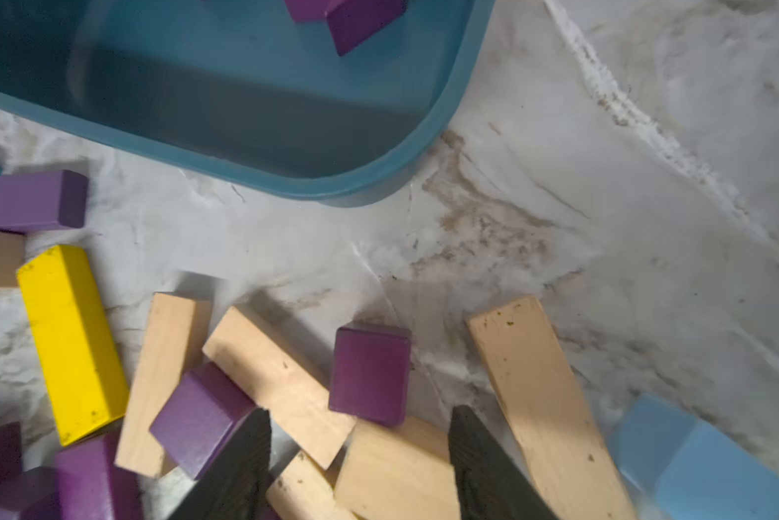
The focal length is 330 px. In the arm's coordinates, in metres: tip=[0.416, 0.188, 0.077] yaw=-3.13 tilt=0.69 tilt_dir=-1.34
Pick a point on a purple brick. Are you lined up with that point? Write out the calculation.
Purple brick: pixel (369, 374)
Spot straight below the gripper: (378, 396)
Gap right in the image: about -0.003 m
Gap up in the image: about 0.007 m
Image right, in the arm's axes = (cos(yaw), sin(yaw)) = (cos(-3.13), sin(-3.13)) = (-1.000, -0.012)
Image up, in the arm's axes = (-sin(yaw), cos(yaw)) = (0.012, -1.000)
Move = gap right * image right + gap up * image up = -0.003 * (-1.000, -0.012) + 0.007 * (0.012, -1.000) = (0.003, -0.007) m
Target = tip + move = (0.416, 0.188) + (0.003, -0.007) = (0.419, 0.181) m
Distance to move = sqrt(0.003^2 + (-0.007)^2) = 0.008 m
Lined up (within 0.02 m)? 0.008 < 0.02, so yes
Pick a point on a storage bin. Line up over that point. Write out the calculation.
Storage bin: pixel (369, 118)
Spot straight below the gripper: (378, 396)
Gap right in the image: about -0.008 m
Gap up in the image: about 0.118 m
Image right, in the arm's axes = (cos(yaw), sin(yaw)) = (cos(-3.13), sin(-3.13)) = (-1.000, -0.012)
Image up, in the arm's axes = (-sin(yaw), cos(yaw)) = (0.012, -1.000)
Move = gap right * image right + gap up * image up = -0.008 * (-1.000, -0.012) + 0.118 * (0.012, -1.000) = (0.009, -0.118) m
Target = tip + move = (0.416, 0.188) + (0.009, -0.118) = (0.425, 0.070) m
Distance to move = sqrt(0.009^2 + (-0.118)^2) = 0.118 m
Lined up before the move (within 0.02 m)? 0.118 >= 0.02, so no
